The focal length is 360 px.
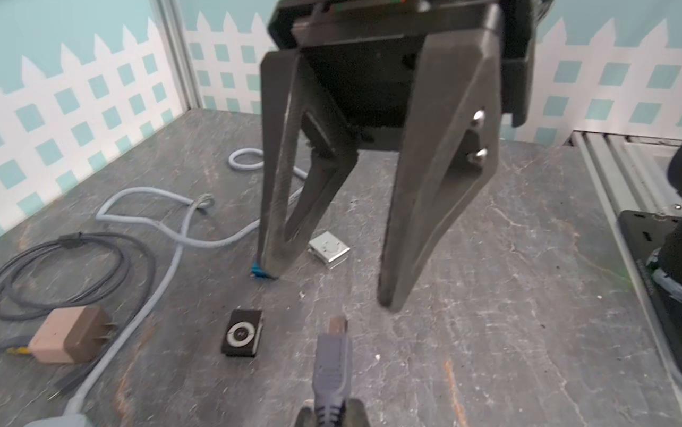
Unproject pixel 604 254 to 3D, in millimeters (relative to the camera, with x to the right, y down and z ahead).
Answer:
(276, 41, 386)

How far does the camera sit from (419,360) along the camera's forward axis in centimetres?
29.5

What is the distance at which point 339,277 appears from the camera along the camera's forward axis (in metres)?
0.368

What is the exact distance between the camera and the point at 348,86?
5.86 inches

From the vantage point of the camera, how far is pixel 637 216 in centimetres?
41.9

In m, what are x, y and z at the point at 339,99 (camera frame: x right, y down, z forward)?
(-0.001, -0.047, 0.159)

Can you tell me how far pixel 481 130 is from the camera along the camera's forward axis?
0.417 ft

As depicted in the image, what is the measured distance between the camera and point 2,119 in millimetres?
457

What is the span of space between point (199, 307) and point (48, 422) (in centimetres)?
13.5

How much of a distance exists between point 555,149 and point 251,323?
511mm

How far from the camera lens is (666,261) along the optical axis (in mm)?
334

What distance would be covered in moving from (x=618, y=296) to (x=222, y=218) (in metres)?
0.429

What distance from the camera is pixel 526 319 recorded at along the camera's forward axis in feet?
1.066

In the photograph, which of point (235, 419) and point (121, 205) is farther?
point (121, 205)

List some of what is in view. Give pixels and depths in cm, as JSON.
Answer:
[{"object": "silver player", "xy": [330, 249], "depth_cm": 38.5}]

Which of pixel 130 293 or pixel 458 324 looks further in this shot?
pixel 130 293

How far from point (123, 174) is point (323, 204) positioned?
496 mm

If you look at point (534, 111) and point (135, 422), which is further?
point (534, 111)
